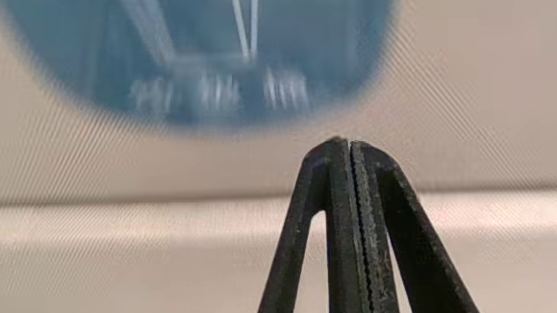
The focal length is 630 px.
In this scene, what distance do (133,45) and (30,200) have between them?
10.3cm

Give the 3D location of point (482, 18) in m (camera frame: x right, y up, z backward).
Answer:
(0.057, 0.038, -0.175)

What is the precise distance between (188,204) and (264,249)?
0.037 m

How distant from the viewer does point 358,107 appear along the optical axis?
0.682ft

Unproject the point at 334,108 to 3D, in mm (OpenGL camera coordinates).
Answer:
(18, 16, -209)

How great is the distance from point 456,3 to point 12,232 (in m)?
0.195

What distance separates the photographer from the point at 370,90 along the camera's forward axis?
0.201 metres

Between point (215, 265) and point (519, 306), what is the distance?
0.508 ft

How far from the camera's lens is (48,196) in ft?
0.813

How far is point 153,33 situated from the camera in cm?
17.5

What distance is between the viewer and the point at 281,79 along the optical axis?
0.195 meters

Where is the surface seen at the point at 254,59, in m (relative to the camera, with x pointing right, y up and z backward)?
(-0.007, 0.029, -0.186)

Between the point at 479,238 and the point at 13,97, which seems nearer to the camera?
the point at 13,97

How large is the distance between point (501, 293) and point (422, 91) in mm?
142

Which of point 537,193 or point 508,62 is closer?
point 508,62

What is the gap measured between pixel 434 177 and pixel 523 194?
1.62 inches

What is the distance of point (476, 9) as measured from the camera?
172 millimetres

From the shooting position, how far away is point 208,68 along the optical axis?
0.189m

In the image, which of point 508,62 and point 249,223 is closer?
point 508,62

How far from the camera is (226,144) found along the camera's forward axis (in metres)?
0.224

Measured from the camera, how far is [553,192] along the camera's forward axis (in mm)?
255
